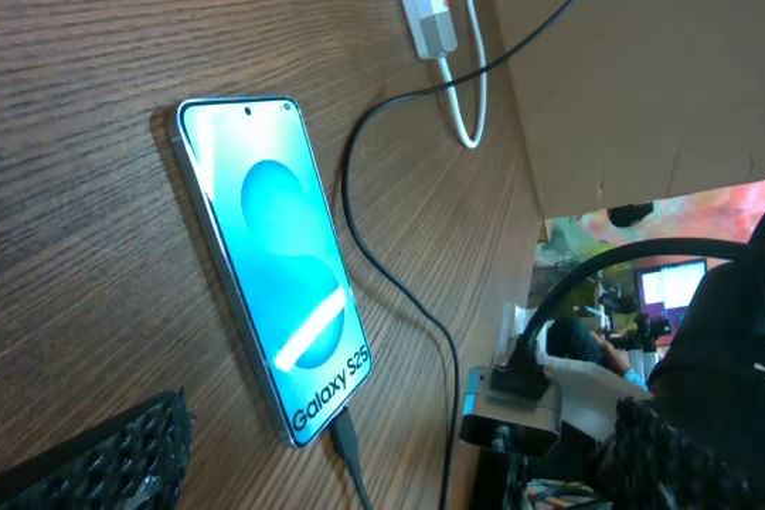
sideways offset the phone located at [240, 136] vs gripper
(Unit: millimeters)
Roughly 68 mm left for the phone located at [240, 136].
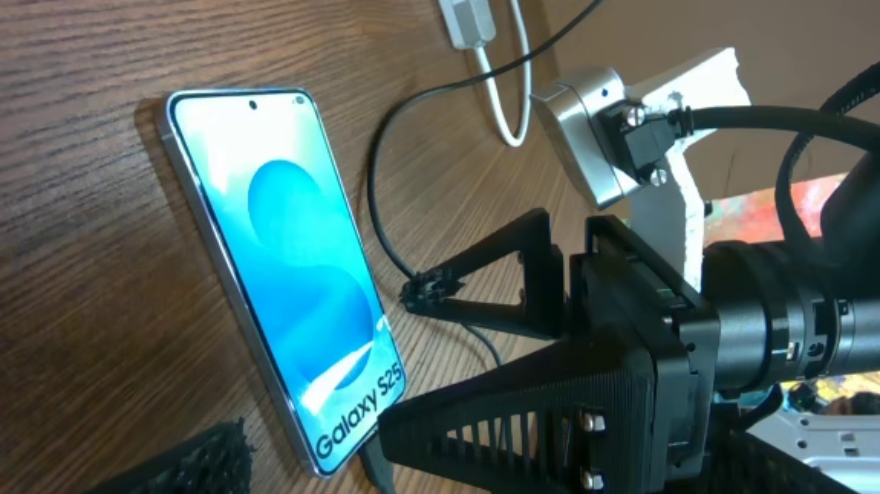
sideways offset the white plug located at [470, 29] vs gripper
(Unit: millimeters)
Roughly 15 mm left for the white plug located at [470, 29].
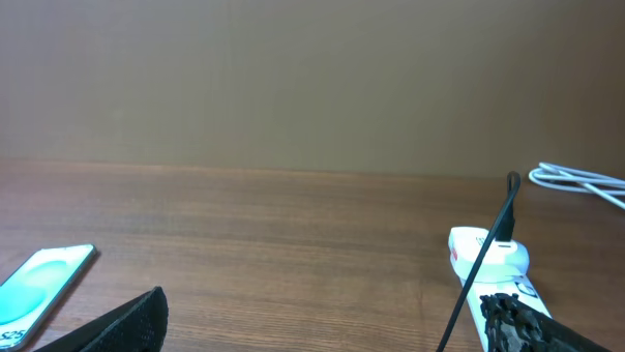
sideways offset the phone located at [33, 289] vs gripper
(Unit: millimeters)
Roughly 308 mm left for the phone located at [33, 289].
